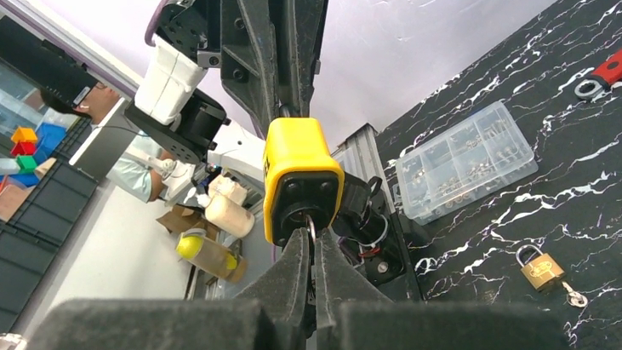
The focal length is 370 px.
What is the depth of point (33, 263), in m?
1.956
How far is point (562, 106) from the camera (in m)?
0.547
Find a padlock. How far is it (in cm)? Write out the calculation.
Position in the image: (541, 270)
Opposite edges: (520, 248), (553, 283)
Apparent size = √((553 − 520)² + (283 − 248)²) = 48 px
Real size ≈ 6.1 cm
Depth = focal length × real size / apparent size = 370 × 6.1 / 48 = 47.0 cm
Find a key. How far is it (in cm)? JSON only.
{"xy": [576, 298], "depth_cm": 39.9}
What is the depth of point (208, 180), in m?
1.423
